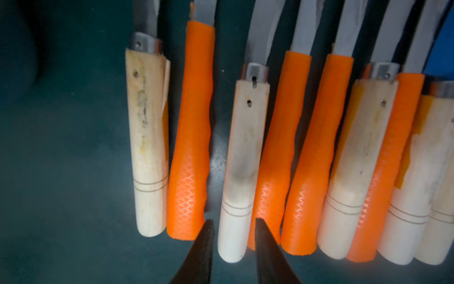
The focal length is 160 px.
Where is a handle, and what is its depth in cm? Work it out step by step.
Location: (189, 170)
Endpoints: (183, 239), (203, 23)
Size in the image = sqrt((203 - 183)^2 + (239 - 23)^2) = 217 px
True size ≈ 14.1 cm
Depth = focal length * true size / size in the image = 160 * 14.1 / 217 = 10.4 cm
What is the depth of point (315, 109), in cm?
10.5
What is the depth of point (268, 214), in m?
0.119
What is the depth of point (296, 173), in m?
0.119
